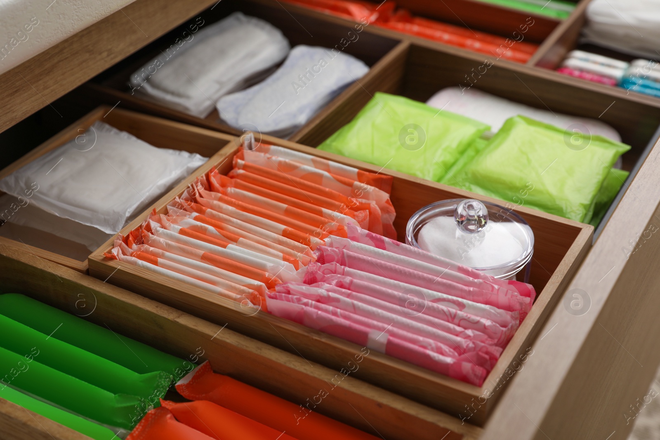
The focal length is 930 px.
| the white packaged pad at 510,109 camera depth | 76 cm |
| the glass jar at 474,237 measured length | 8 cm |
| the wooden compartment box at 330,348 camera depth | 51 cm |
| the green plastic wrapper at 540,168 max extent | 11 cm |
